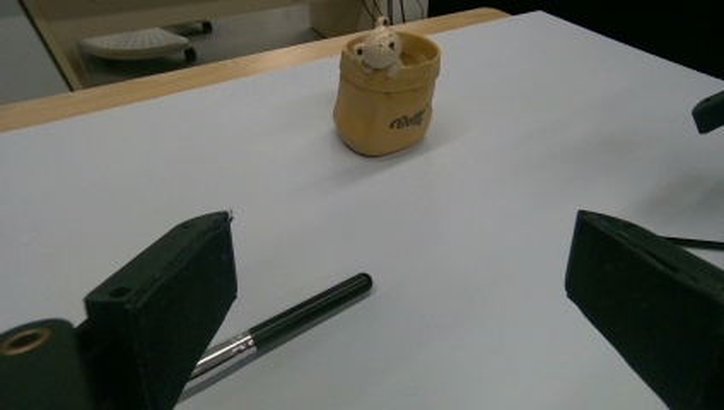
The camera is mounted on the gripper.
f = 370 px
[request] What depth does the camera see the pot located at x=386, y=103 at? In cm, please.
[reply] 27.8 cm.
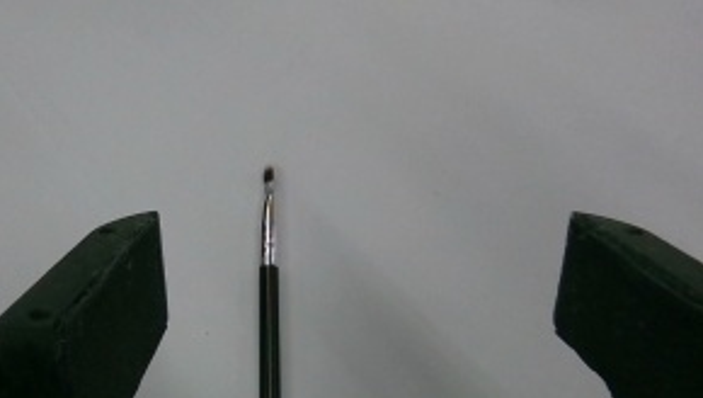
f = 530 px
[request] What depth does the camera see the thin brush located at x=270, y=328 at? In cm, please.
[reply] 15.3 cm.
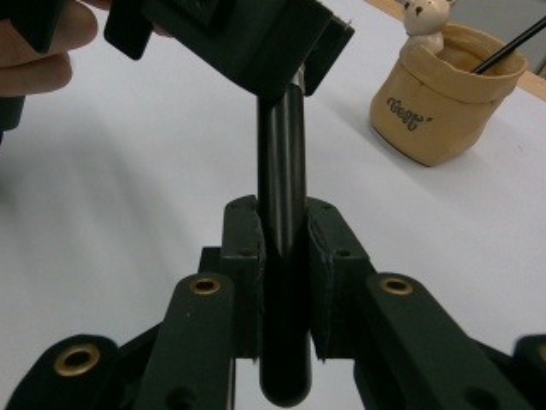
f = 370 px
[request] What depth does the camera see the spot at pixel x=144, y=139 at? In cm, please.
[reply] 27.7 cm.
